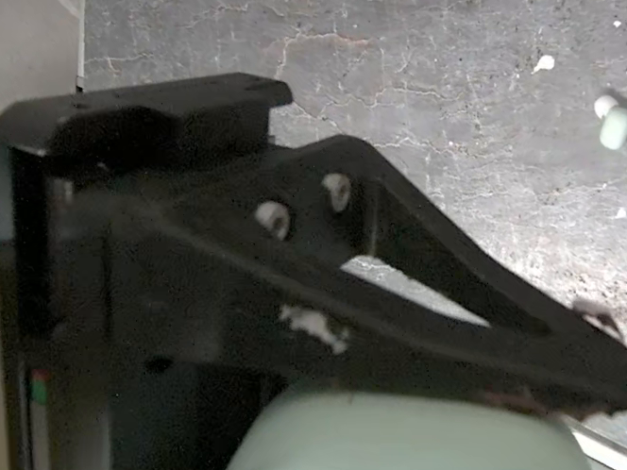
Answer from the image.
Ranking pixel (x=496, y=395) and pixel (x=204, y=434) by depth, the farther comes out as pixel (x=204, y=434).
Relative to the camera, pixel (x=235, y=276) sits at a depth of 9.4 cm.
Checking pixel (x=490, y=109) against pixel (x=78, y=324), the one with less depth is pixel (x=78, y=324).
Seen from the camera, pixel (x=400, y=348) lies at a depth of 9.2 cm.
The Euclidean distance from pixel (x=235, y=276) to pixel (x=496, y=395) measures 4.1 cm.
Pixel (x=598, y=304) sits 34.7 cm from the camera.
